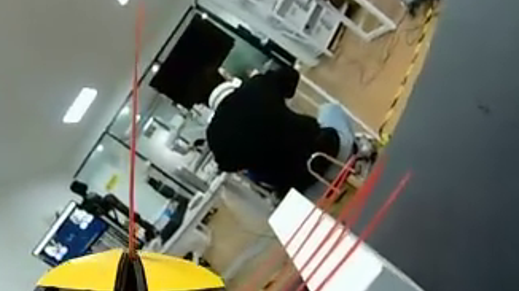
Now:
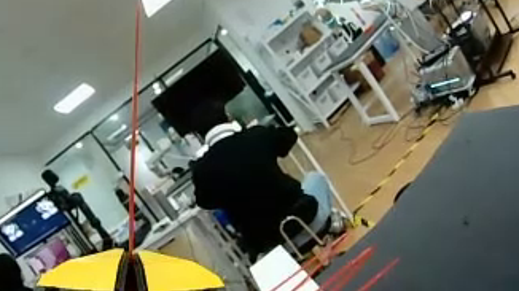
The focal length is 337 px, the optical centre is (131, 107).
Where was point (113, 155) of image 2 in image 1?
[134, 146]
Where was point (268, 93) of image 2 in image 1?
[264, 41]
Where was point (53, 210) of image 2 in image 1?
[89, 218]
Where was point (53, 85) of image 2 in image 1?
[53, 98]
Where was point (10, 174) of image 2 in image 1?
[42, 196]
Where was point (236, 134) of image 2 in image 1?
[236, 90]
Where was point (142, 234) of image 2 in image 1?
[180, 215]
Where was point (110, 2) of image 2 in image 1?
[81, 2]
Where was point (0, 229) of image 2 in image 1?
[45, 251]
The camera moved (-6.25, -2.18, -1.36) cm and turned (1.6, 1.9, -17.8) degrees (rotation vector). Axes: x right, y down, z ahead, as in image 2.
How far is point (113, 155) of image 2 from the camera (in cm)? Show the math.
In image 1: (134, 146)
Lens distortion: small
Without the rotation = (134, 146) rotated by (-1.6, -1.9, 17.8) degrees = (109, 153)
Disparity in x = 109 - 113 = -4 px, too small to triangulate
Depth by eye ~ 584.4 cm
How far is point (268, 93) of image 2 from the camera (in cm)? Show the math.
In image 1: (264, 41)
Lens distortion: too large to triangulate
Depth by eye ~ 591.8 cm
